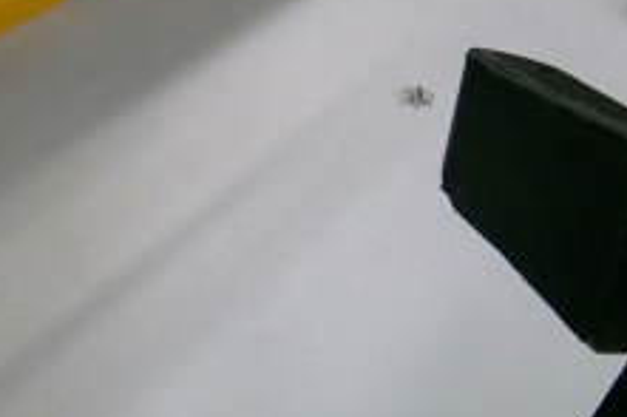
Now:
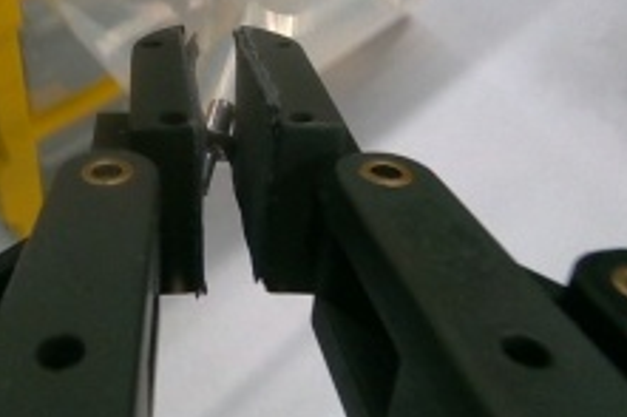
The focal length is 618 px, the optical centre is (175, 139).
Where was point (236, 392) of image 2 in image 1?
[111, 287]
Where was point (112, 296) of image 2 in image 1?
on the gripper
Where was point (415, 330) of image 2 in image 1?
on the gripper
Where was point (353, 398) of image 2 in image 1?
on the gripper
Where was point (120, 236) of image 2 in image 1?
on the gripper
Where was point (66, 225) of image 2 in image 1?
on the gripper
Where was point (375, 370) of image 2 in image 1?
on the gripper
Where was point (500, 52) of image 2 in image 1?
out of view
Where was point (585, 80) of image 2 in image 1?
out of view
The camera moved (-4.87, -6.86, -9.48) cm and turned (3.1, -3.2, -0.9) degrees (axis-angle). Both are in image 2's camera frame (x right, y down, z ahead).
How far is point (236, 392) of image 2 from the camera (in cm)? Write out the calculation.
Match in image 1: (111, 287)
Lens distortion: small
With the camera's turn undone = (111, 287) rotated by (-3.1, 3.2, 0.9) degrees = (142, 321)
Disparity in x = 142 - 236 = -94 px
Pixels from centre = 142 - 175 = -33 px
Depth = (focal length * move right - pixels from centre * move ahead) / disparity = (618 * (-4.87) - (-33) * (-9.48)) / (-94) = (-3009.66 - 312.84) / (-94) = -3322.5 / (-94) = 35.3 cm
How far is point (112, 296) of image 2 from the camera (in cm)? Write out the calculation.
Match in image 1: it moves with the camera, so can't triangulate
Estimated depth ≈ 6.0 cm
